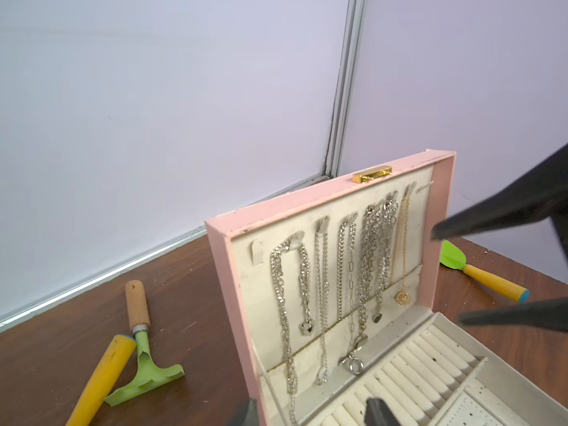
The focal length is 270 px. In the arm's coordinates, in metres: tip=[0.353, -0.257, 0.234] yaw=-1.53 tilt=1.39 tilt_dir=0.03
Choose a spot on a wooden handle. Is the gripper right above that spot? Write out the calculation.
Wooden handle: pixel (134, 288)
Going straight down, the gripper lands: below the picture
Error right in the picture ~ -0.239 m
Error up in the picture ~ 0.231 m
Picture right, in the arm's axes = (cos(yaw), sin(yaw)) = (cos(-1.53), sin(-1.53)) = (0.041, -0.999)
Picture up, in the arm's axes = (-sin(yaw), cos(yaw)) = (0.999, 0.041)
Move = error right * picture right + error up * picture up = -0.239 * (0.041, -0.999) + 0.231 * (0.999, 0.041) = (0.221, 0.248) m
Goal = tip + move = (0.353, -0.257) + (0.221, 0.248) = (0.574, -0.009) m
Distance to move = sqrt(0.221**2 + 0.248**2) = 0.332 m
Lined up (within 0.02 m)? 0.332 >= 0.02, so no
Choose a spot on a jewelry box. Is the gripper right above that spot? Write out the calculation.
Jewelry box: pixel (333, 243)
Going straight down, the gripper lands: below the picture
Error right in the picture ~ 0.024 m
Error up in the picture ~ 0.137 m
Picture right, in the arm's axes = (cos(yaw), sin(yaw)) = (cos(-1.53), sin(-1.53)) = (0.041, -0.999)
Picture up, in the arm's axes = (-sin(yaw), cos(yaw)) = (0.999, 0.041)
Move = error right * picture right + error up * picture up = 0.024 * (0.041, -0.999) + 0.137 * (0.999, 0.041) = (0.138, -0.018) m
Goal = tip + move = (0.353, -0.257) + (0.138, -0.018) = (0.491, -0.275) m
Distance to move = sqrt(0.138**2 + (-0.018)**2) = 0.139 m
Lined up (within 0.02 m)? 0.139 >= 0.02, so no
